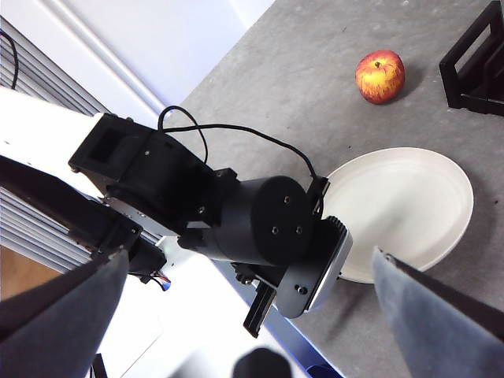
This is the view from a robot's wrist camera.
<question>my fingertips and the plate near <409, 205>: how far apart? In centimeters, please. Reply in plain English.</question>
<answer>About 36.1 cm straight-line.</answer>
